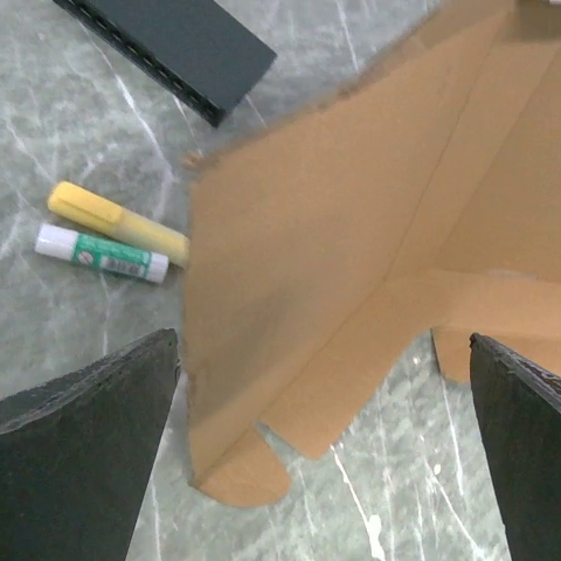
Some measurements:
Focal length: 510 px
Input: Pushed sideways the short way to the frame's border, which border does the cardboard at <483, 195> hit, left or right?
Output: right
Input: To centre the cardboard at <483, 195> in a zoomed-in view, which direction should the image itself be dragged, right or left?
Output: left
